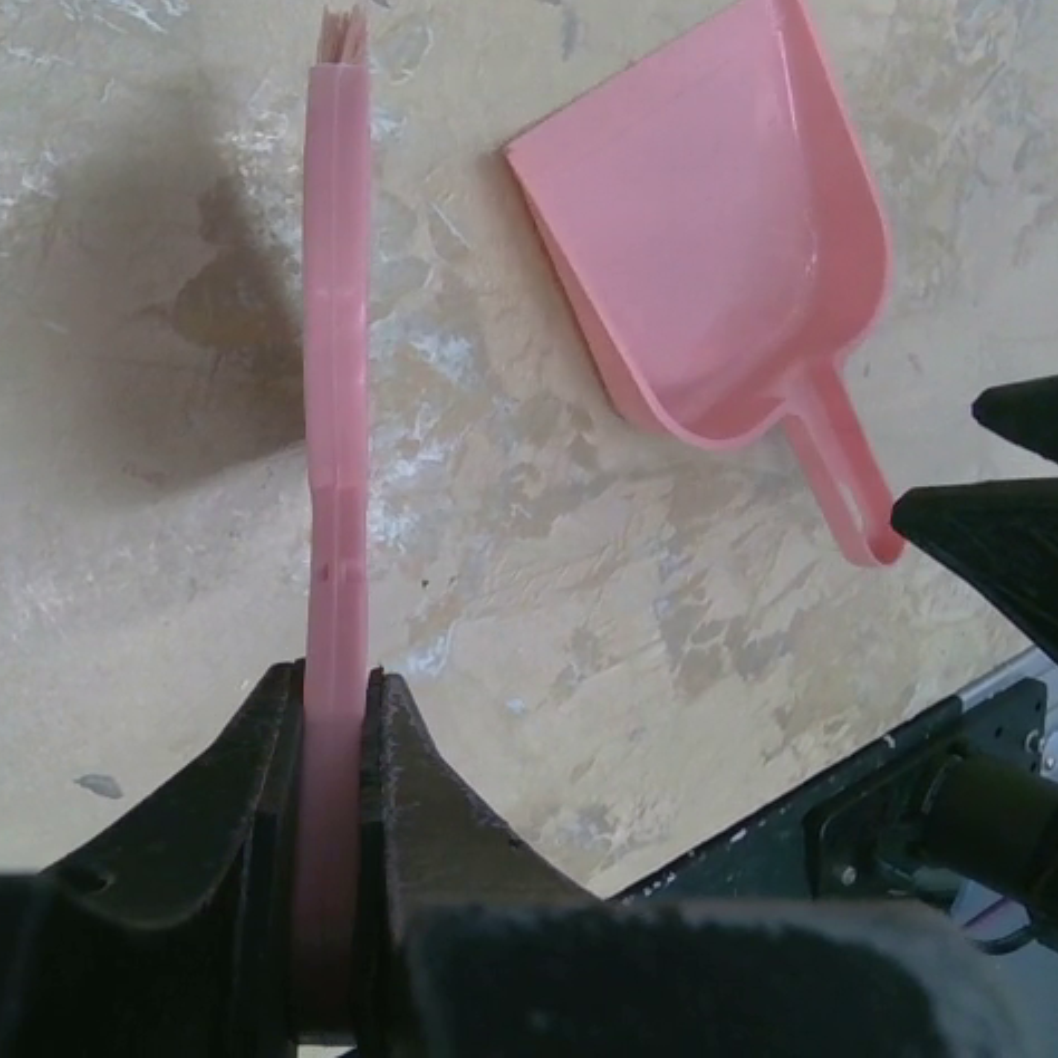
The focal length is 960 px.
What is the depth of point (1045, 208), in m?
0.460
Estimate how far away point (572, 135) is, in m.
0.310
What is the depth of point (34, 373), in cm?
24.3
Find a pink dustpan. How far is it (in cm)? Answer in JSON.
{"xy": [693, 175], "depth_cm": 34.0}
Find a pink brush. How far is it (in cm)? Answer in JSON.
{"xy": [338, 155], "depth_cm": 14.4}
